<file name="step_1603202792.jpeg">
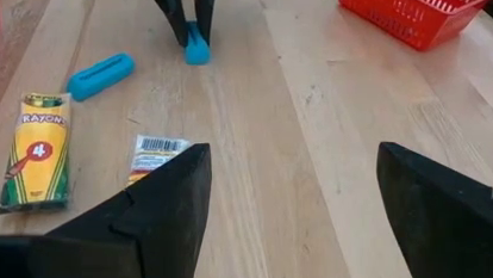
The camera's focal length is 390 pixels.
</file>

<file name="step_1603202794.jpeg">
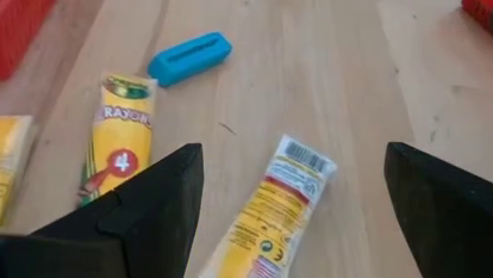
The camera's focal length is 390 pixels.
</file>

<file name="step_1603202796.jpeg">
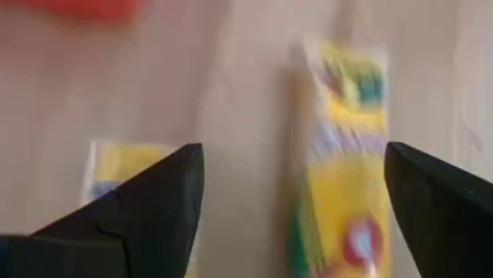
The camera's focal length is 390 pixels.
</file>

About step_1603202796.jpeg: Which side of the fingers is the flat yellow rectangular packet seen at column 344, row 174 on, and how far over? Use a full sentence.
Taken left-right from the claw, the flat yellow rectangular packet seen at column 344, row 174 is located 1.5 centimeters to the right.
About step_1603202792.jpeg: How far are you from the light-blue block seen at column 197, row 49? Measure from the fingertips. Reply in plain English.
Straight-line range from the fingertips to the light-blue block seen at column 197, row 49: 26.5 centimeters.
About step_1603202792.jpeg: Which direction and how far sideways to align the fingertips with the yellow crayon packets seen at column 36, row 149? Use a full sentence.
The lateral offset of the yellow crayon packets seen at column 36, row 149 from the gripper fingertips is 15.2 centimeters to the left.
